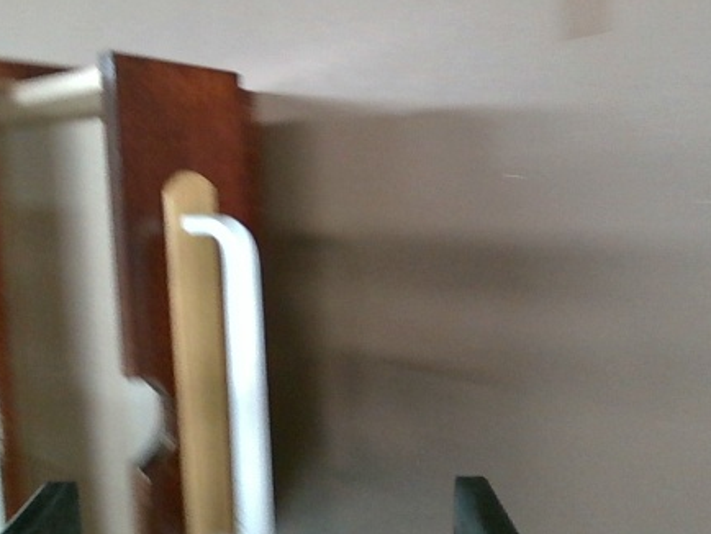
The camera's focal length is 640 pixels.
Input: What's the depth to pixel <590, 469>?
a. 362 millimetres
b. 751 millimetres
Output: a. 362 millimetres
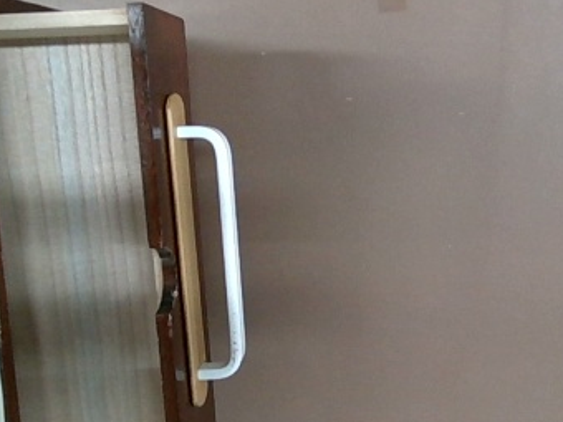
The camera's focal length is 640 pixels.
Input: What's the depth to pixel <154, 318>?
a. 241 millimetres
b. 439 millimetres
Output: b. 439 millimetres
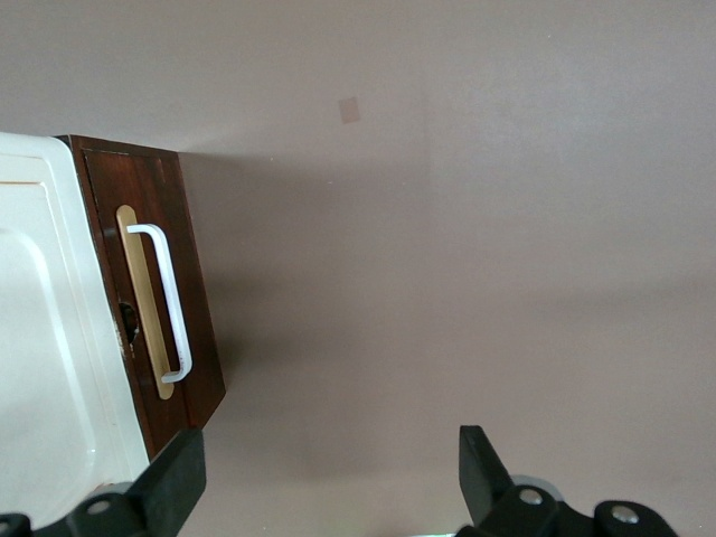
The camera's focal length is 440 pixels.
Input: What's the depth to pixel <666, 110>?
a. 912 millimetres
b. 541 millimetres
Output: b. 541 millimetres
